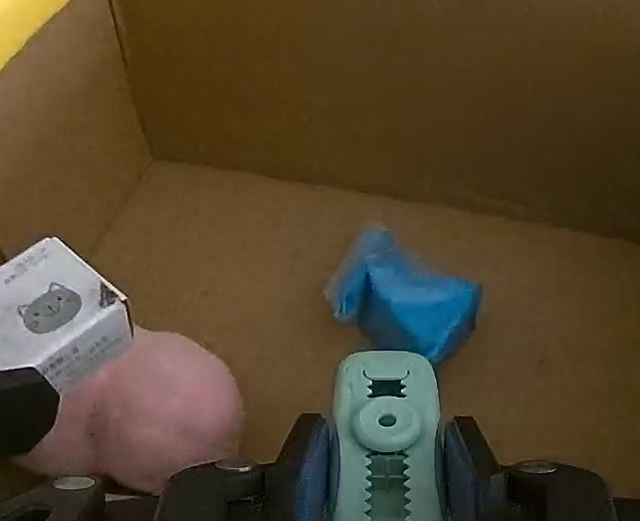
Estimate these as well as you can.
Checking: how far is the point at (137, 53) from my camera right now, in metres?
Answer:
About 0.277 metres.
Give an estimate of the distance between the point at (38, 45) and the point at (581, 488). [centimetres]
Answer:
The distance is about 21.4 centimetres.
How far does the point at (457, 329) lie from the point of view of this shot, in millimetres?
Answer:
About 233 millimetres.
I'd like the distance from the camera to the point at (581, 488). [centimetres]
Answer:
It's 8.6 centimetres away.
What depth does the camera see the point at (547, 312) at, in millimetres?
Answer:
The camera is 253 millimetres from the point at (547, 312).
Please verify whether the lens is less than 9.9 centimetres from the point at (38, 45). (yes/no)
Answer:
No.
